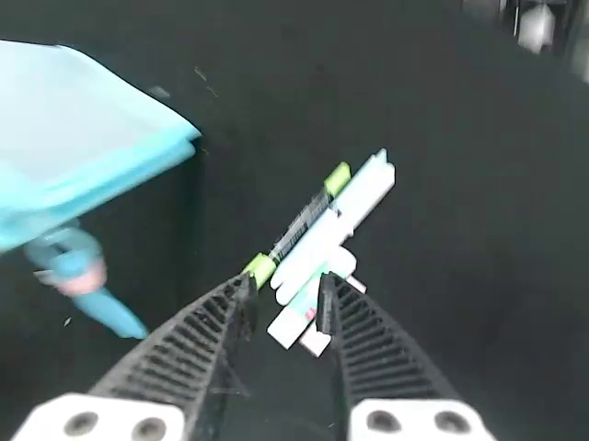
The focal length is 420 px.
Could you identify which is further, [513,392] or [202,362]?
[513,392]

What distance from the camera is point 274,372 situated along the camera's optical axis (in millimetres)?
301

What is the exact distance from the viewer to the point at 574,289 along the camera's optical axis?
1.110ft

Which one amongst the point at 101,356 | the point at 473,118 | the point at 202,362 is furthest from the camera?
the point at 473,118

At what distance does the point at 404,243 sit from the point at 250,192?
0.127 metres

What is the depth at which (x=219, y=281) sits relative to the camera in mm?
306

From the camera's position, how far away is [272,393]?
298 mm

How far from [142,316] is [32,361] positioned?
7.5 centimetres

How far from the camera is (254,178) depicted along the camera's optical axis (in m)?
0.322

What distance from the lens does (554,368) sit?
12.85 inches

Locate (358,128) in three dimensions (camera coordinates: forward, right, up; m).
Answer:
(0.341, 0.056, 0.071)

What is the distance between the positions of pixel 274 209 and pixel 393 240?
97 mm

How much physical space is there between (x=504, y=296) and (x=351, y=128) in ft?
0.594

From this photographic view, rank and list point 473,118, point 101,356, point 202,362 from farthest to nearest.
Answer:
point 473,118 > point 101,356 > point 202,362

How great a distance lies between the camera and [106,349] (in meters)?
0.289

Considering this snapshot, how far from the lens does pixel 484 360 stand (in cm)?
32.3

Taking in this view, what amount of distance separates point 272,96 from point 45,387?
264mm

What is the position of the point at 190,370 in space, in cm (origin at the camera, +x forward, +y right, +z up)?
(8.9, -2.1, -3.3)

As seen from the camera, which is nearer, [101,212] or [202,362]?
[202,362]

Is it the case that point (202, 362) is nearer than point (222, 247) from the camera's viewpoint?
Yes

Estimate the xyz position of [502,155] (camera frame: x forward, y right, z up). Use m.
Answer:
(0.352, 0.178, 0.049)

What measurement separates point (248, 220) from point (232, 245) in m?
0.022

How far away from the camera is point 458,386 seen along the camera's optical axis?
1.041ft
